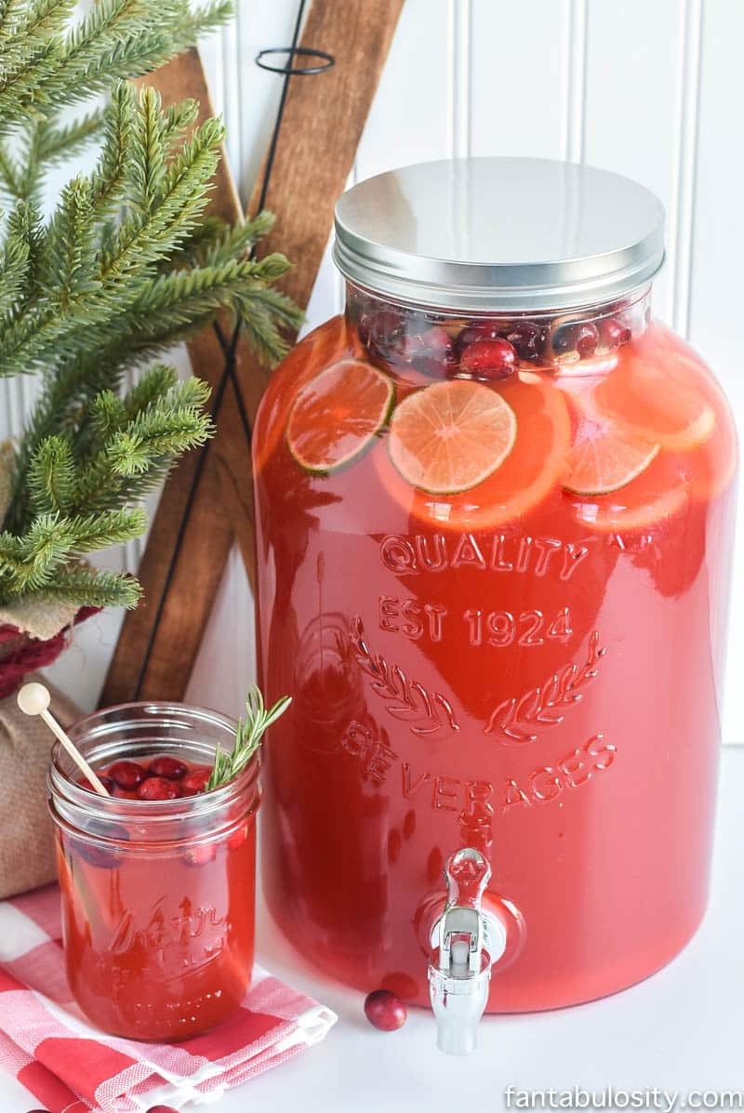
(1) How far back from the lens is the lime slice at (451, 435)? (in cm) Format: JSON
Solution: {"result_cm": 70.7}
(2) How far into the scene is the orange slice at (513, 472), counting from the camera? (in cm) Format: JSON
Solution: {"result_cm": 70.2}
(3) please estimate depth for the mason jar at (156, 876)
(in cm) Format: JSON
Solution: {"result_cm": 74.7}
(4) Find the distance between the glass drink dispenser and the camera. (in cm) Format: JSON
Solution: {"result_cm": 71.3}
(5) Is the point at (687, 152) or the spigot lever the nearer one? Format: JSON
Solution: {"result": "spigot lever"}
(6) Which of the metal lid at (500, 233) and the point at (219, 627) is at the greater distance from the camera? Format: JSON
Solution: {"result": "point at (219, 627)"}
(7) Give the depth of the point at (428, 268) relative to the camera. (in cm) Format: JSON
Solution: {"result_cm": 69.9}
